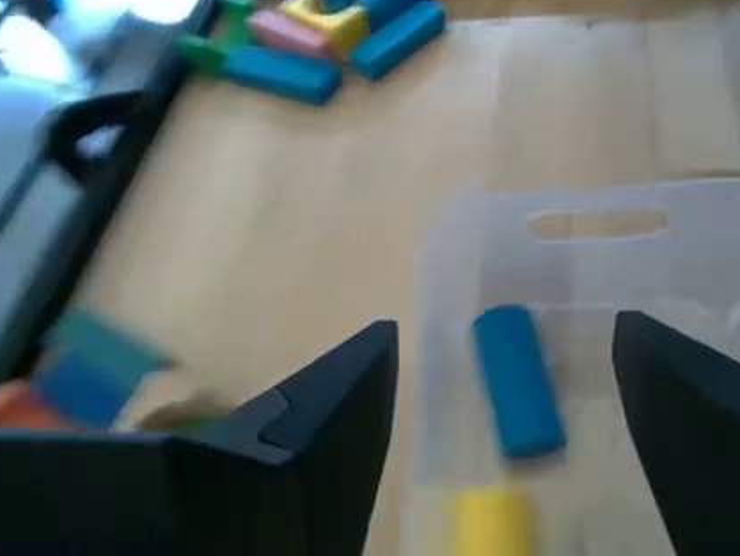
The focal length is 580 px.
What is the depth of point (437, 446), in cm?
26.0
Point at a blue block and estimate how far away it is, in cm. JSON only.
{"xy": [520, 381], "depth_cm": 23.7}
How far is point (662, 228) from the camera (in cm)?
30.2
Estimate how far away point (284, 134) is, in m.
0.390
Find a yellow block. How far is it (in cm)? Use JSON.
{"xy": [483, 517], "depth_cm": 21.0}
